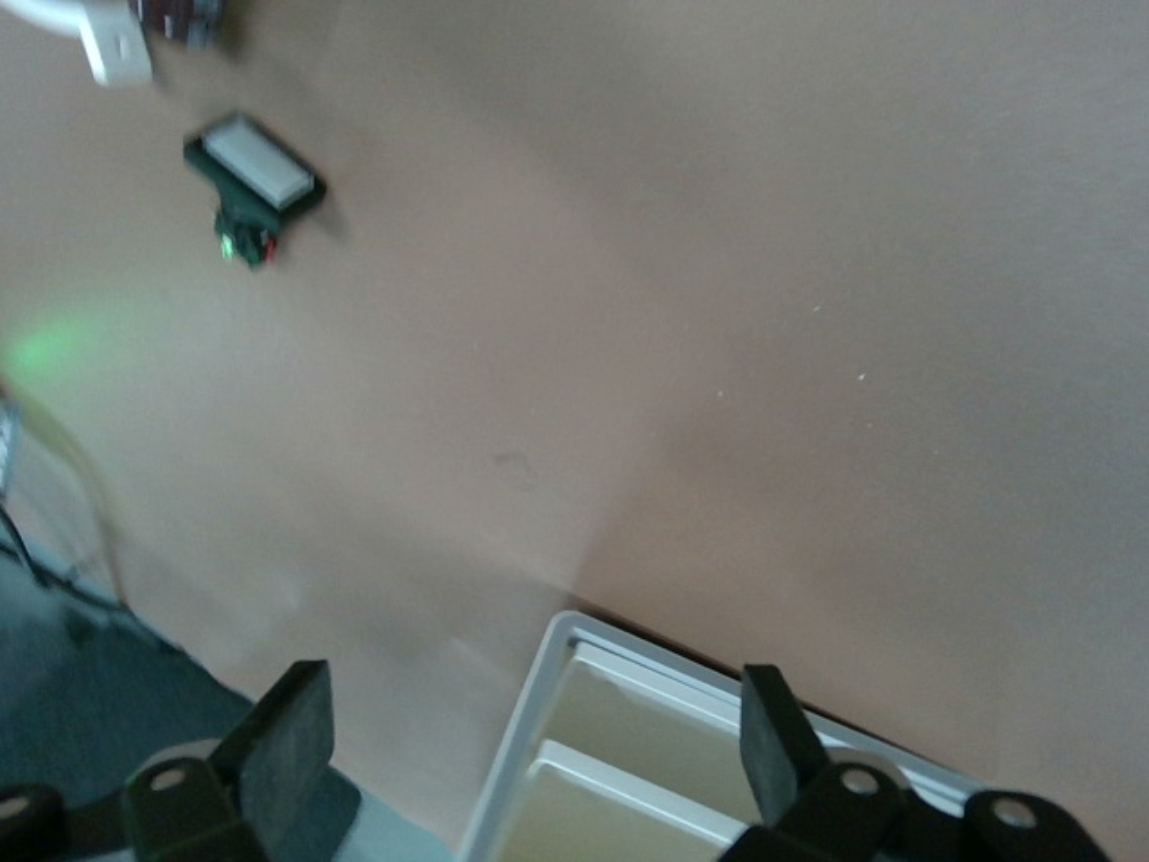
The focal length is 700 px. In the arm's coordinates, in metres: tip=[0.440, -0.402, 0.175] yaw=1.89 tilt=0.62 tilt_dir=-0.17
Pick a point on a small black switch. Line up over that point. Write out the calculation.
Small black switch: at (255, 169)
Spot straight below the gripper: (683, 346)
Gap right in the image ≈ -0.185 m
Gap up in the image ≈ 0.069 m
Image right, in the arm's axes = (cos(yaw), sin(yaw)) = (cos(1.89), sin(1.89)) = (-0.314, 0.949)
Image up, in the arm's axes = (-sin(yaw), cos(yaw)) = (-0.949, -0.314)
Move = gap right × image right + gap up × image up = -0.185 × (-0.314, 0.949) + 0.069 × (-0.949, -0.314) = (-0.007, -0.197) m
Target = tip + move = (0.440, -0.402) + (-0.007, -0.197) = (0.433, -0.599) m
Distance to move = √((-0.007)² + (-0.197)²) = 0.197 m
Lined up to begin with (within 0.02 m)? 0.197 ≥ 0.02, so no
